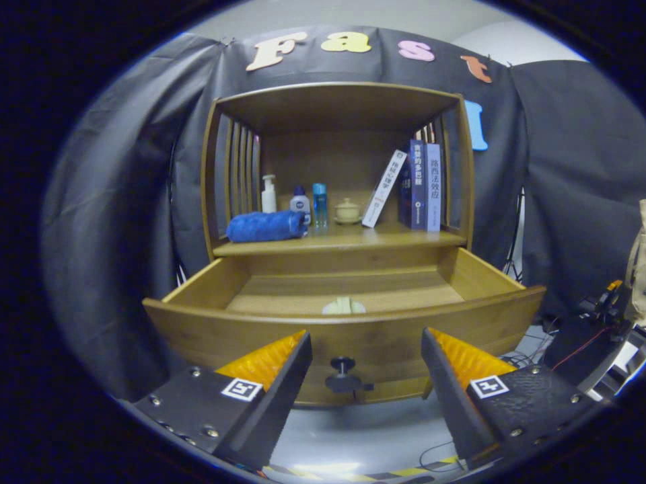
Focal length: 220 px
- Work out how far the point at (435,267) is from the camera's viewpoint.
- roughly 510 mm
- distance camera the counter at (337,243)
- roughly 436 mm
- Which of the point at (267,197) and the point at (278,360) is at the front, depth-wise?
- the point at (278,360)
- From the counter at (337,243), how far is the point at (319,154)?
- roughly 429 mm
- Depth to the point at (319,154), please.
- roughly 691 mm
